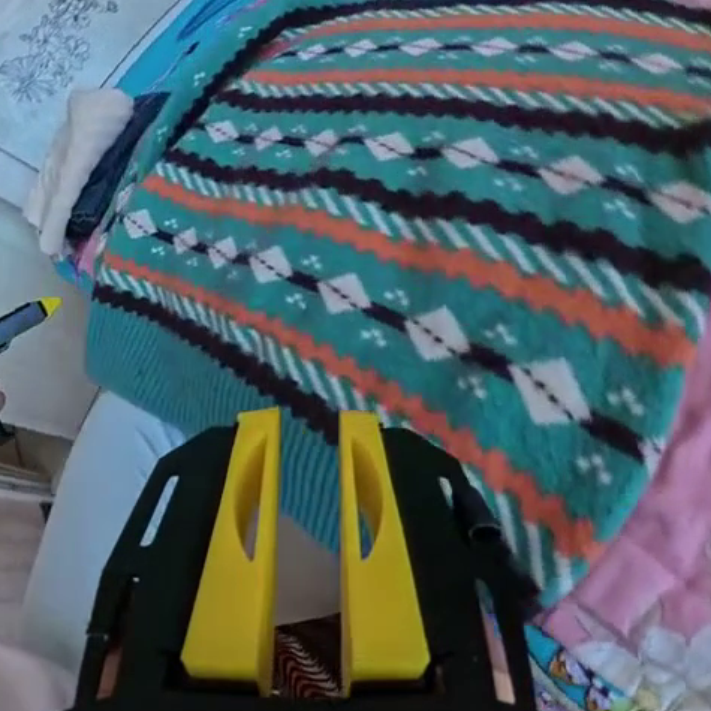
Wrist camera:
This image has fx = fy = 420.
Input: How far apart are the spot at pixel (574, 380) and the spot at pixel (562, 614) in real space, point to point, in cm?
Output: ~11.7 centimetres
Input: Please tell me the depth of the spot at pixel (487, 301) as seen from the camera. Answer in cm.
Output: ~23.1 centimetres
Input: camera to the spot at pixel (574, 380) distance pls
Answer in cm.
Output: ~19.5 centimetres
Input: Which of the two, the spot at pixel (214, 213) or the spot at pixel (526, 478), is further from the camera?
Output: the spot at pixel (214, 213)
Input: whats closer to the camera the spot at pixel (436, 333) or the spot at pixel (562, 614)
Output: the spot at pixel (562, 614)
Input: How far is the spot at pixel (568, 551) from where the picture was taken, in cm?
Output: ~17.2 centimetres
Input: The spot at pixel (214, 213) from the spot at pixel (436, 333), distance, in cm?
Output: ~25.7 centimetres
